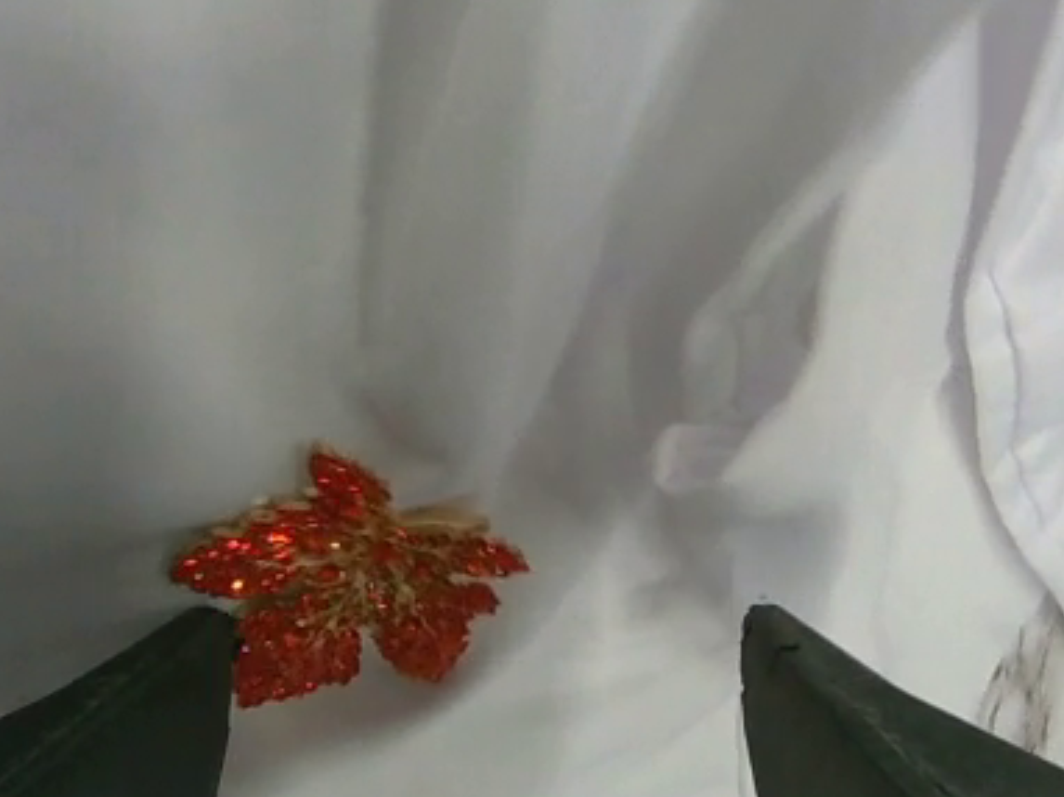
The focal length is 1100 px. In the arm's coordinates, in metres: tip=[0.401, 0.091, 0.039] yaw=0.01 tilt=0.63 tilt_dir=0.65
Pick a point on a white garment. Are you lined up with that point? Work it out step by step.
White garment: pixel (112, 160)
Spot straight below the gripper: (445, 593)
Error right in the image ≈ -0.034 m
Error up in the image ≈ 0.065 m
Image right, in the arm's axes = (cos(yaw), sin(yaw)) = (cos(0.01), sin(0.01)) = (1.000, 0.010)
Image up, in the arm's axes = (-sin(yaw), cos(yaw)) = (-0.010, 1.000)
Move = error right × image right + error up × image up = -0.034 × (1.000, 0.010) + 0.065 × (-0.010, 1.000) = (-0.035, 0.065) m
New position = tip + move = (0.401, 0.091) + (-0.035, 0.065) = (0.366, 0.156) m
Distance to move = √((-0.035)² + 0.065²) = 0.074 m
Lined up (within 0.02 m)? 0.074 ≥ 0.02, so no
